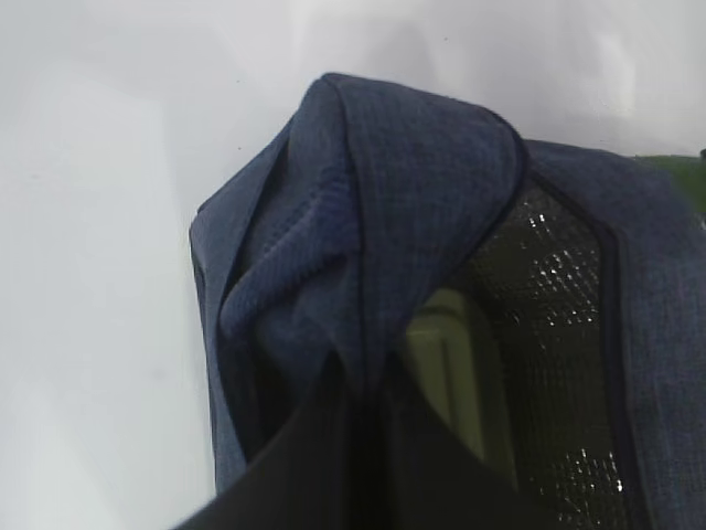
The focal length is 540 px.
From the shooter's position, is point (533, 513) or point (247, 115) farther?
point (247, 115)

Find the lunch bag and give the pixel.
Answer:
[463, 220]

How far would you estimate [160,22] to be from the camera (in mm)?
329

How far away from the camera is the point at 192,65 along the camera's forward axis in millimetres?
329

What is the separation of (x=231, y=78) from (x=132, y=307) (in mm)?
147

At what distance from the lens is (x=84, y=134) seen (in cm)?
31.2

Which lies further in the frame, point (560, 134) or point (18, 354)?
point (560, 134)

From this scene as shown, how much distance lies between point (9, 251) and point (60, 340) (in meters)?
0.06

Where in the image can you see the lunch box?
(448, 359)

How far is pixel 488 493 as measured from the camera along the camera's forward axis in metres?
0.07

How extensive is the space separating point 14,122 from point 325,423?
0.30m

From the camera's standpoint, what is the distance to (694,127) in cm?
38.4

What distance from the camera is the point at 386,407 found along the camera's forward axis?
0.09 meters

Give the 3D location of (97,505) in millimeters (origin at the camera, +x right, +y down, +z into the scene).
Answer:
(-132, 134, 284)

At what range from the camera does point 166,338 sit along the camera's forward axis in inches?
11.90

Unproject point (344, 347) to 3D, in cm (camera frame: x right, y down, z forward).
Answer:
(-0.2, 2.0, 10.9)

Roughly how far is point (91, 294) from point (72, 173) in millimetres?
69

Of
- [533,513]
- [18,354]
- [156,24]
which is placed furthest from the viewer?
[156,24]

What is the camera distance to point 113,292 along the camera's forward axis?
30.2 cm
